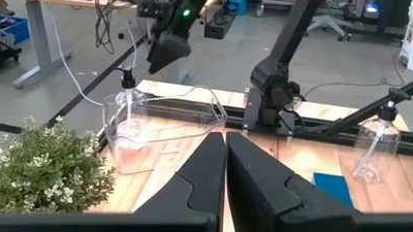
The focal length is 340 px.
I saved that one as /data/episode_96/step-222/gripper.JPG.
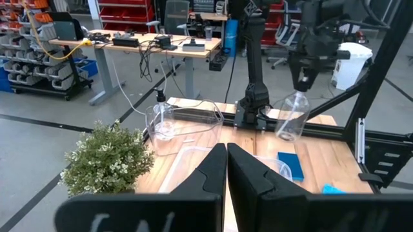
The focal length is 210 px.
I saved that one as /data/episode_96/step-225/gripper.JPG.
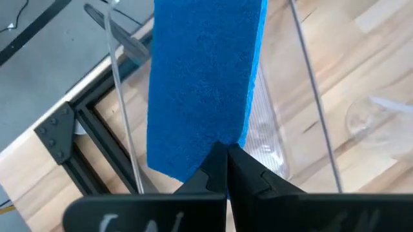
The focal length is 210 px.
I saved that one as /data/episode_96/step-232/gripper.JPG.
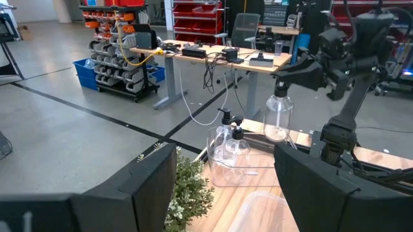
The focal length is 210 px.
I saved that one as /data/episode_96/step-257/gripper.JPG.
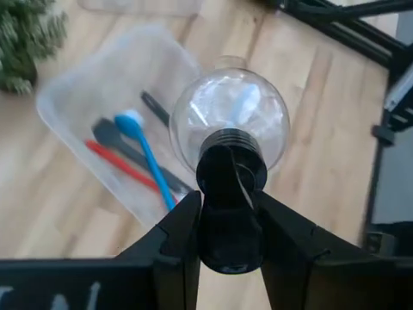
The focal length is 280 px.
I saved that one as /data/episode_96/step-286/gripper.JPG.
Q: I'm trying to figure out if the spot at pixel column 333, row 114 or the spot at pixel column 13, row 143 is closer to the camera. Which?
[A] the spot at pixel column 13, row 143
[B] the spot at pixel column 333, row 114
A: [A] the spot at pixel column 13, row 143
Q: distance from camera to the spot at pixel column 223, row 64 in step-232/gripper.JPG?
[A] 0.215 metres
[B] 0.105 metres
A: [B] 0.105 metres
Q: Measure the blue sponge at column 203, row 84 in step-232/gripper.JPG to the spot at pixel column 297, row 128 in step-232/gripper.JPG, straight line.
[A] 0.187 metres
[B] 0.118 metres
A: [A] 0.187 metres
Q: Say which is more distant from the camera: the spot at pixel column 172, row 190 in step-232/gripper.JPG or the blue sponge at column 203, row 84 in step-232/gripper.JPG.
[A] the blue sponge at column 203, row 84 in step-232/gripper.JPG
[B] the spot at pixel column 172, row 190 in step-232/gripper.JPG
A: [B] the spot at pixel column 172, row 190 in step-232/gripper.JPG
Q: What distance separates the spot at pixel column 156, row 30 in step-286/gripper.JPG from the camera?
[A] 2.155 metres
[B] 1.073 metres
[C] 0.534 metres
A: [C] 0.534 metres
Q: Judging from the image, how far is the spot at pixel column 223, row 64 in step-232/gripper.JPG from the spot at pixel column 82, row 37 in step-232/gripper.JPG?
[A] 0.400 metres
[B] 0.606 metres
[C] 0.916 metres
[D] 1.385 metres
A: [D] 1.385 metres
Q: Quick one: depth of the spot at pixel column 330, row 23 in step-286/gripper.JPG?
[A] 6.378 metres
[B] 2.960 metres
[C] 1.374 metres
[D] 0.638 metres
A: [D] 0.638 metres
